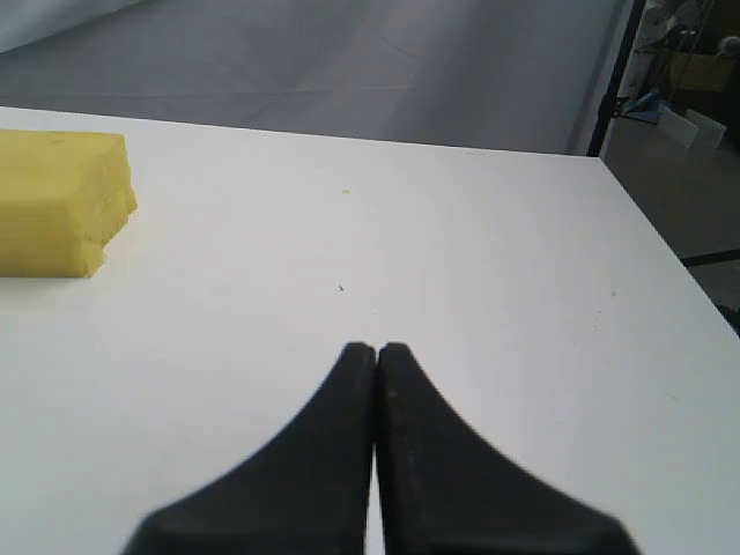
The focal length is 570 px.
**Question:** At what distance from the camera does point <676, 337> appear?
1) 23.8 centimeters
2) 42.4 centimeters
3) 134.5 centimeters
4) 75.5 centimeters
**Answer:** 2

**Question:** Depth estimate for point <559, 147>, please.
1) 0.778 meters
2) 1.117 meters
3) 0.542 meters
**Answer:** 2

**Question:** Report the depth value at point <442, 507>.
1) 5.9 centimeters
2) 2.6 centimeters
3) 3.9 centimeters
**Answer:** 1

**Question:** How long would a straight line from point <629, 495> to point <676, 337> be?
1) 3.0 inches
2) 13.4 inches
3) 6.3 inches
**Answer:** 3

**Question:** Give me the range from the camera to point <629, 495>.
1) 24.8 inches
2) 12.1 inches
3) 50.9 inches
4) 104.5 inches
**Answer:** 2

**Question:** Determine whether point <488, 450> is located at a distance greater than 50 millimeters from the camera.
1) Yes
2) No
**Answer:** 1

